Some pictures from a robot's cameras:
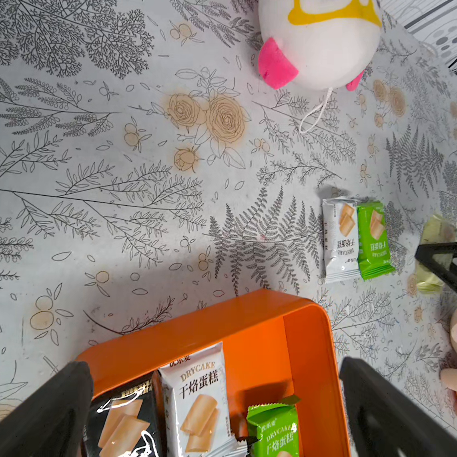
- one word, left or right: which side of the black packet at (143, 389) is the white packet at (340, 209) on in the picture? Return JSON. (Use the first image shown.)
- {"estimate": "right"}
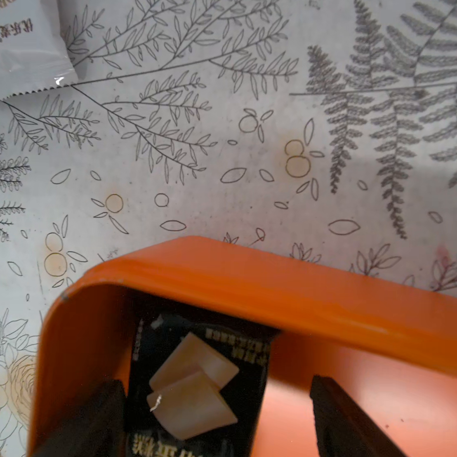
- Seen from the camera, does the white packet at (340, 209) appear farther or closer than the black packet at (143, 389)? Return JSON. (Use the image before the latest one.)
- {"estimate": "farther"}
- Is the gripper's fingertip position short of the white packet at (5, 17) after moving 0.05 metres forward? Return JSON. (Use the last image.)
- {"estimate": true}
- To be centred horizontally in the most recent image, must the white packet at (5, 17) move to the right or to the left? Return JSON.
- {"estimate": "right"}
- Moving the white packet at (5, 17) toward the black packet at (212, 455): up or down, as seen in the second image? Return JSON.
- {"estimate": "down"}
